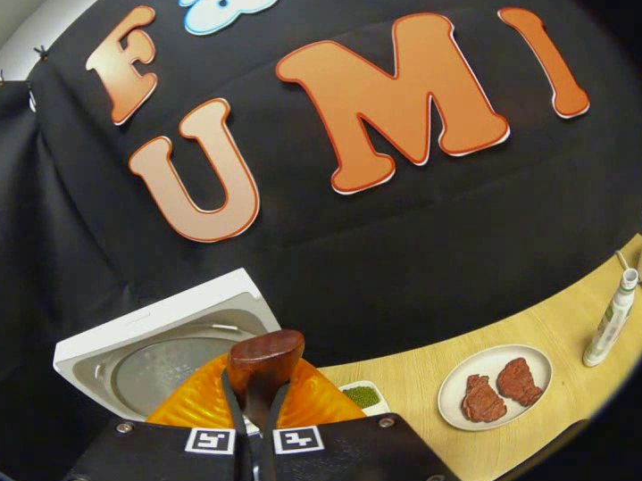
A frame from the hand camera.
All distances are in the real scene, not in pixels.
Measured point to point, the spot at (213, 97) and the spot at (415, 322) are 723 millimetres apart.
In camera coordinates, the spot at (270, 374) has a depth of 99 millimetres.
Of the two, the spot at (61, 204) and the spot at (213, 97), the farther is the spot at (61, 204).
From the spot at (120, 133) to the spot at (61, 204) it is 346 millimetres.
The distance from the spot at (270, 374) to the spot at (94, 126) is 881 millimetres.
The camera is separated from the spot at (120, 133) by 563 millimetres.
